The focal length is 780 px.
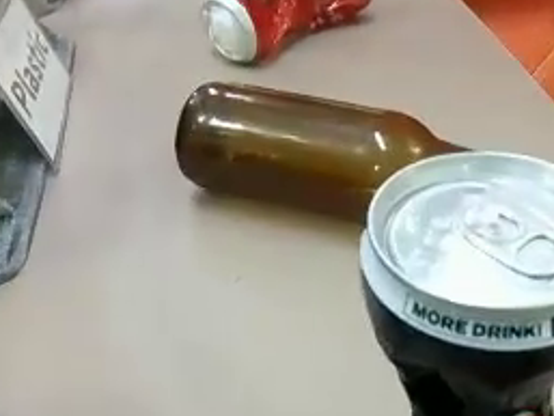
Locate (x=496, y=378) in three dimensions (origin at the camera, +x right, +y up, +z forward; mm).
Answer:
(42, -33, 144)

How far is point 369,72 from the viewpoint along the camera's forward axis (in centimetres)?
50.0

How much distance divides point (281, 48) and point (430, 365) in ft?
1.351

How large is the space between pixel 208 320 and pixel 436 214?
0.588ft

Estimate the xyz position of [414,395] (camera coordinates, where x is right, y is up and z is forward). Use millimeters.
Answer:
(29, -40, 161)

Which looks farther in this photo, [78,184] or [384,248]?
[78,184]

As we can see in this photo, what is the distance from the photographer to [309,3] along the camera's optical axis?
1.755ft

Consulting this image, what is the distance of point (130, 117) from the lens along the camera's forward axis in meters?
0.473

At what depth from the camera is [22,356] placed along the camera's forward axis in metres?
0.315

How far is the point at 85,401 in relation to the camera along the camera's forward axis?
11.53 inches

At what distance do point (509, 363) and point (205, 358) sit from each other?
0.604 ft

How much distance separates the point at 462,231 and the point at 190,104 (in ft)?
0.782

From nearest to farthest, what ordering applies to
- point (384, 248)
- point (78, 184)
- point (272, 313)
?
1. point (384, 248)
2. point (272, 313)
3. point (78, 184)

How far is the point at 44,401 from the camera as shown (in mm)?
295

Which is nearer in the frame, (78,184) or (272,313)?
(272,313)

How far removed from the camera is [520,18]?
59.8 cm

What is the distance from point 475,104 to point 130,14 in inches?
11.85

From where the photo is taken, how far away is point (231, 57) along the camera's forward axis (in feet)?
1.689

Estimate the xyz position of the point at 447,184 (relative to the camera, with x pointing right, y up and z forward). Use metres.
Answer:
(0.038, 0.006, 0.171)

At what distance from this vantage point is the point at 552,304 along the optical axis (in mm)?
137

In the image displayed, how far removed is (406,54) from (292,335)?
26.8cm

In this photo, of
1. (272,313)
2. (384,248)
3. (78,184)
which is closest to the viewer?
(384,248)
